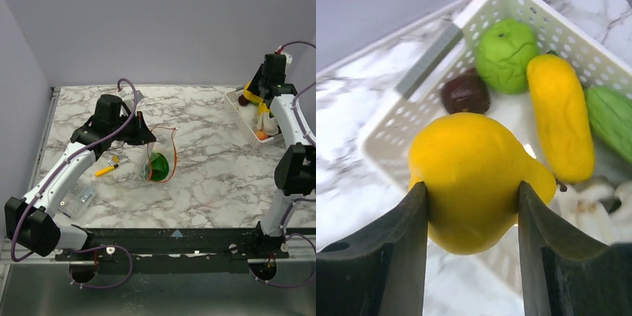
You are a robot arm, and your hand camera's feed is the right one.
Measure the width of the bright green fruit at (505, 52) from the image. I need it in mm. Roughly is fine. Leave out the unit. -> 55
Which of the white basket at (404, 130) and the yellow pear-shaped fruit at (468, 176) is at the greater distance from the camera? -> white basket
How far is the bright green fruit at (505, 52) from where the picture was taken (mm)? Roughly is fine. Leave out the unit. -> 276
